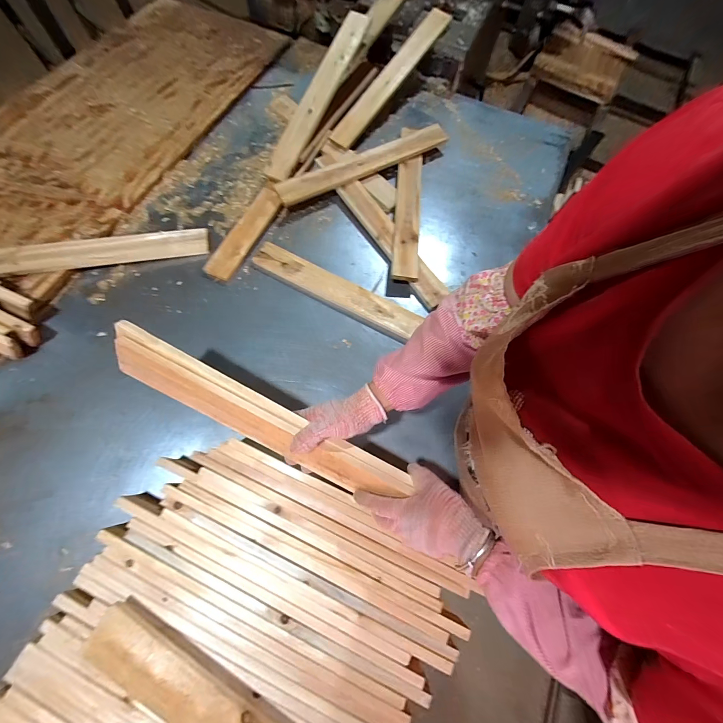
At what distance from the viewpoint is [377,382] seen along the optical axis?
0.436 meters

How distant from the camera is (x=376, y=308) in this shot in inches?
26.55

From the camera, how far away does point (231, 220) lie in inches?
29.36

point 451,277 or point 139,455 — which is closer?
point 139,455

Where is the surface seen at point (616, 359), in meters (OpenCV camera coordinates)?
(0.162, -0.001, 0.198)

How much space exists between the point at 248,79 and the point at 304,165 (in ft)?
1.383

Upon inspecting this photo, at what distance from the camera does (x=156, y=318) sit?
0.647m

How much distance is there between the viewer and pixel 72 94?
0.839 metres

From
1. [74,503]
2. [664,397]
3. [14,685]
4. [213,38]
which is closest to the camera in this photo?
[664,397]

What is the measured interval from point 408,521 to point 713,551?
30.3 centimetres

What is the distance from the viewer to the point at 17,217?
68.6cm

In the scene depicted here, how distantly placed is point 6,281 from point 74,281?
10.7 cm

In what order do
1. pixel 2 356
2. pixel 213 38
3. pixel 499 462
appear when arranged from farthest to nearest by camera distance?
1. pixel 213 38
2. pixel 2 356
3. pixel 499 462

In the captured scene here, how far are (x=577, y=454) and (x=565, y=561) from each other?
2.82 inches

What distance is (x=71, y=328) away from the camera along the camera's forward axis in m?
0.624

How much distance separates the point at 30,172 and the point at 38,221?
6.89 inches

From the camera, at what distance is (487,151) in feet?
2.709

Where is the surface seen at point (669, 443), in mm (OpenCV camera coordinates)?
(168, 44, 169)

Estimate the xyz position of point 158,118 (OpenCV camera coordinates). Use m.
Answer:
(-0.545, -0.652, 0.834)

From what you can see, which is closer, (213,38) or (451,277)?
(451,277)

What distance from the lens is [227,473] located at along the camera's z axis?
1.676ft

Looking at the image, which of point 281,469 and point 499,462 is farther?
point 281,469

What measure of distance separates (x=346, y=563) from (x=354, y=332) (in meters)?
0.418
